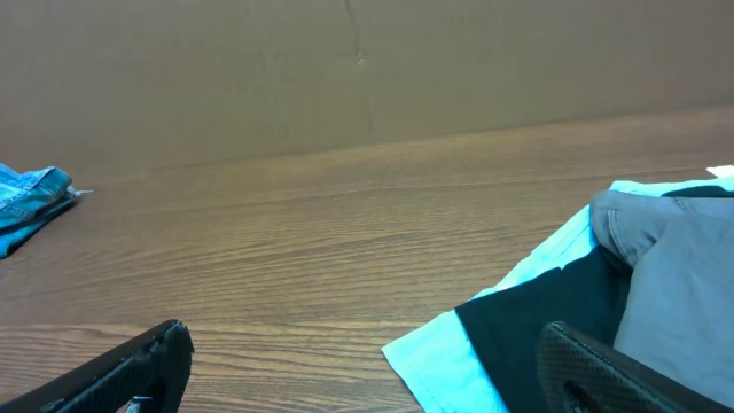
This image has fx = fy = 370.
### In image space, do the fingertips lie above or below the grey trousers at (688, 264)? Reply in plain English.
In the picture, the fingertips are below the grey trousers at (688, 264).

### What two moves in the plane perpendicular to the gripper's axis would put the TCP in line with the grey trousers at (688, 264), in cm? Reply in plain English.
It's 21.0 cm to the right and 6.3 cm down in the gripper's frame.

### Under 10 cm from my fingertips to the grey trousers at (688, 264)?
no

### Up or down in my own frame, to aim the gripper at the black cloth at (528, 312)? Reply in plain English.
In the gripper frame, pointing straight at the black cloth at (528, 312) requires the gripper to move down.

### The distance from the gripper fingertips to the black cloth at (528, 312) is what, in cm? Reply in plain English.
Looks like 22.7 cm.

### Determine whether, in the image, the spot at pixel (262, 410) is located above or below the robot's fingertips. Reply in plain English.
The spot at pixel (262, 410) appears below the robot's fingertips in the image.

